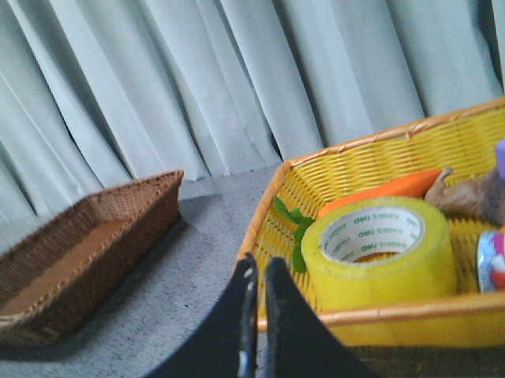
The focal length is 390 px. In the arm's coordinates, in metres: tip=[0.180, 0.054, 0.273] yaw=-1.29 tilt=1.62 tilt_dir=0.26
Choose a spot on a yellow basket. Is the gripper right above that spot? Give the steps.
Yellow basket: at (458, 139)
Where the gripper would land: below the picture
Offset right in the picture ≈ 0.192 m
Offset up in the picture ≈ 0.301 m
Picture right, in the arm's axes = (cos(yaw), sin(yaw)) = (cos(-1.29), sin(-1.29)) = (0.277, -0.961)
Picture up, in the arm's axes = (-sin(yaw), cos(yaw)) = (0.961, 0.277)
Move = offset right × picture right + offset up × picture up = 0.192 × (0.277, -0.961) + 0.301 × (0.961, 0.277) = (0.342, -0.101) m
New position = tip + move = (0.180, 0.054) + (0.342, -0.101) = (0.522, -0.047) m
Distance to move = √(0.342² + (-0.101)²) = 0.357 m
Lined up (within 0.02 m)? 0.357 ≥ 0.02, so no
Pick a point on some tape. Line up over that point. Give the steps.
Tape: at (402, 228)
Where the gripper would land: below the picture
Offset right in the picture ≈ 0.086 m
Offset up in the picture ≈ 0.199 m
Picture right, in the arm's axes = (cos(yaw), sin(yaw)) = (cos(-1.29), sin(-1.29)) = (0.277, -0.961)
Picture up, in the arm's axes = (-sin(yaw), cos(yaw)) = (0.961, 0.277)
Move = offset right × picture right + offset up × picture up = 0.086 × (0.277, -0.961) + 0.199 × (0.961, 0.277) = (0.215, -0.028) m
New position = tip + move = (0.180, 0.054) + (0.215, -0.028) = (0.395, 0.026) m
Distance to move = √(0.215² + (-0.028)²) = 0.217 m
Lined up before the move (within 0.02 m)? 0.217 ≥ 0.02, so no
